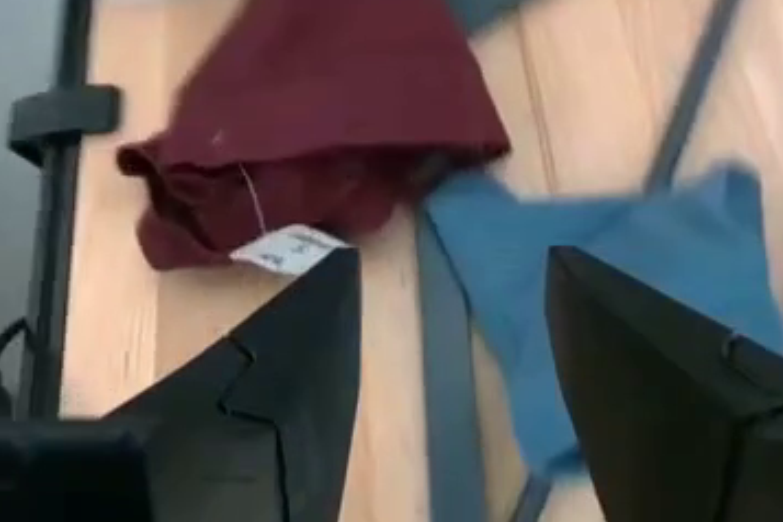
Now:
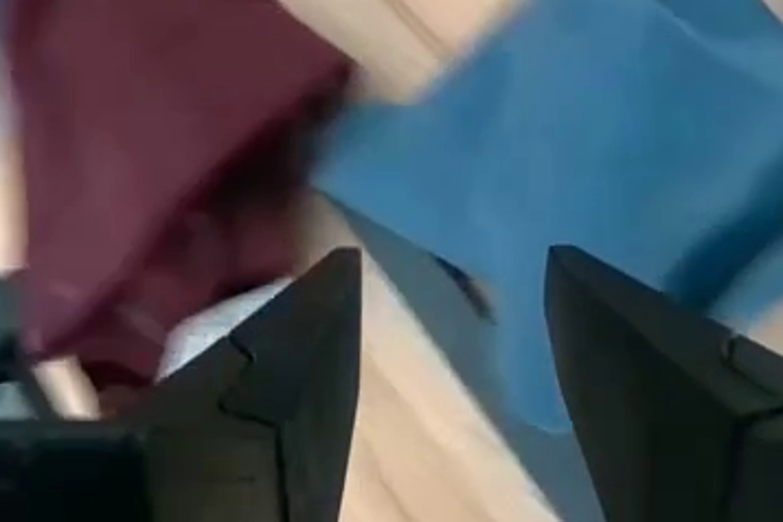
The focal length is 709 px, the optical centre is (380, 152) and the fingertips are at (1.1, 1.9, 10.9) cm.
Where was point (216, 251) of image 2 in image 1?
[344, 195]
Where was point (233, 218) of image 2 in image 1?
[367, 184]
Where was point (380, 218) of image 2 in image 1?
[456, 258]
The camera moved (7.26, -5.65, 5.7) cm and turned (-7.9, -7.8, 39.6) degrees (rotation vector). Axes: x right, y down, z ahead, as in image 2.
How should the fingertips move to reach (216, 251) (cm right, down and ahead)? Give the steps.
Same point in image 1: (344, 195)
Lens distortion: small
Corrected for the turn = (344, 195) rotated by (7.9, 7.8, -39.6) degrees = (437, 85)
Disparity in x = 437 - 216 = 221 px
Pixels from centre = 437 - 380 = 57 px
Depth = (focal length · move right - pixels from centre · move ahead) / disparity = (709 · 7.26 - 57 · 5.7) / 221 = (5147.34 - 324.9) / 221 = 4822.44 / 221 = 21.8 cm
Right of the camera = (x - centre x) · depth / focal length = (216 - 380) · 21.8 / 709 = -5.0 cm
Down from the camera = (y - centre y) · depth / focal length = (251 - 152) · 21.8 / 709 = 3.0 cm
Offset = (right, down, depth) - fingertips = (-5.0, 3.0, 21.8) - (1.1, 1.9, 10.9) = (-6.1, 1.1, 10.9) cm
Between the fingers? no
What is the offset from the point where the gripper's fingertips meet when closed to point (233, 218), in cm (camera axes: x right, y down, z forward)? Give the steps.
Same point in image 1: (367, 184)
Lens distortion: small
Corrected for the turn = (367, 184) rotated by (7.9, 7.8, -39.6) degrees = (447, 62)
Disparity in x = 447 - 233 = 214 px
Pixels from centre = 447 - 380 = 67 px
Depth = (focal length · move right - pixels from centre · move ahead) / disparity = (709 · 7.26 - 67 · 5.7) / 214 = (5147.34 - 381.9) / 214 = 4765.44 / 214 = 22.3 cm
Right of the camera = (x - centre x) · depth / focal length = (233 - 380) · 22.3 / 709 = -4.6 cm
Down from the camera = (y - centre y) · depth / focal length = (218 - 152) · 22.3 / 709 = 2.1 cm
Offset = (right, down, depth) - fingertips = (-4.6, 2.1, 22.3) - (1.1, 1.9, 10.9) = (-5.7, 0.2, 11.4) cm
Between the fingers? no
